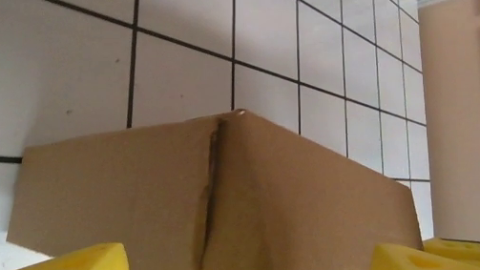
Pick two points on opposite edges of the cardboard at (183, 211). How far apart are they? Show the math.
Physical size ≈ 21.4 cm
Endpoints: (9, 225), (411, 193)
Size in pixels = √((411 − 9)² + (225 − 193)²) = 403 px
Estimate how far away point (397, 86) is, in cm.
61.4
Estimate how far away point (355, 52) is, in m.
0.520
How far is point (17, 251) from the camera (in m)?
0.205
